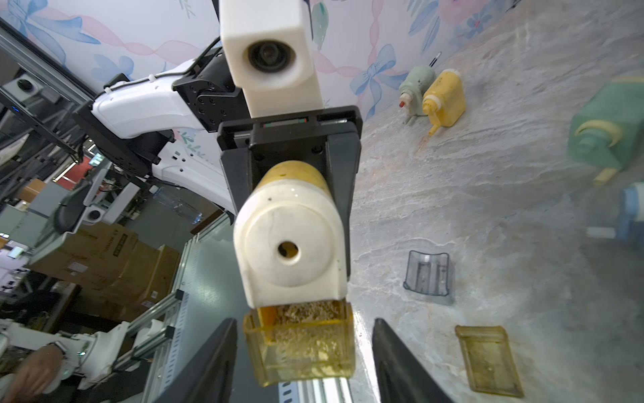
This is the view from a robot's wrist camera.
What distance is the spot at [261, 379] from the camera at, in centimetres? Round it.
11 centimetres.

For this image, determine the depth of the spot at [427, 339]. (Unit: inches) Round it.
12 inches.

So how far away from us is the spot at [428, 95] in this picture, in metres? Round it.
0.44 metres.

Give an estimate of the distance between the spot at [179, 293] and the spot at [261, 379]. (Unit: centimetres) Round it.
77 centimetres.

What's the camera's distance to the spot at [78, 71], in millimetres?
538 millimetres.

